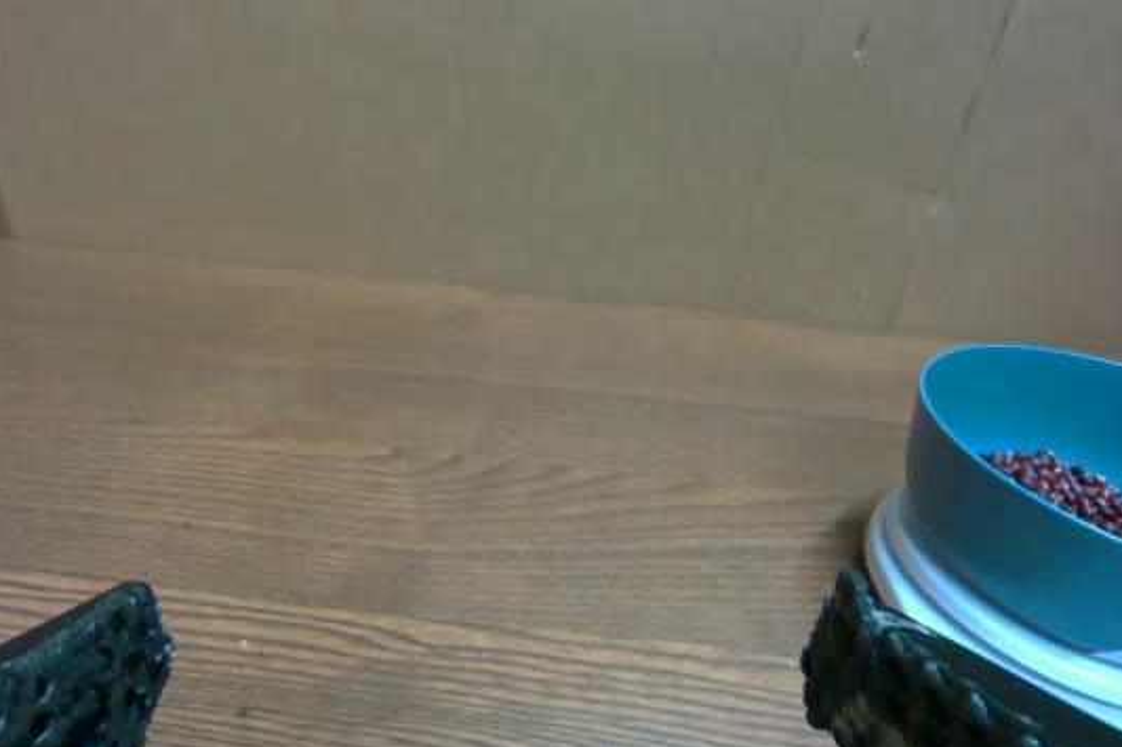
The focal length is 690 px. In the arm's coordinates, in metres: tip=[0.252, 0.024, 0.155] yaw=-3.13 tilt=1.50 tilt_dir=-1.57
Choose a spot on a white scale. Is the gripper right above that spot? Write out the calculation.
White scale: pixel (1118, 687)
Spot straight below the gripper: below the image
Gap right in the image ≈ 0.245 m
Gap up in the image ≈ 0.097 m
Image right, in the arm's axes = (cos(yaw), sin(yaw)) = (cos(-3.13), sin(-3.13)) = (-1.000, -0.012)
Image up, in the arm's axes = (-sin(yaw), cos(yaw)) = (0.012, -1.000)
Move = gap right × image right + gap up × image up = 0.245 × (-1.000, -0.012) + 0.097 × (0.012, -1.000) = (-0.244, -0.100) m
Goal = tip + move = (0.252, 0.024) + (-0.244, -0.100) = (0.008, -0.076) m
Distance to move = √((-0.244)² + (-0.100)²) = 0.264 m
Lined up (within 0.02 m)? 0.264 ≥ 0.02, so no
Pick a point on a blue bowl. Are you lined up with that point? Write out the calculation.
Blue bowl: pixel (1011, 398)
Spot straight below the gripper: below the image
Gap right in the image ≈ 0.274 m
Gap up in the image ≈ 0.233 m
Image right, in the arm's axes = (cos(yaw), sin(yaw)) = (cos(-3.13), sin(-3.13)) = (-1.000, -0.012)
Image up, in the arm's axes = (-sin(yaw), cos(yaw)) = (0.012, -1.000)
Move = gap right × image right + gap up × image up = 0.274 × (-1.000, -0.012) + 0.233 × (0.012, -1.000) = (-0.271, -0.236) m
Goal = tip + move = (0.252, 0.024) + (-0.271, -0.236) = (-0.019, -0.212) m
Distance to move = √((-0.271)² + (-0.236)²) = 0.359 m
Lined up (within 0.02 m)? 0.359 ≥ 0.02, so no
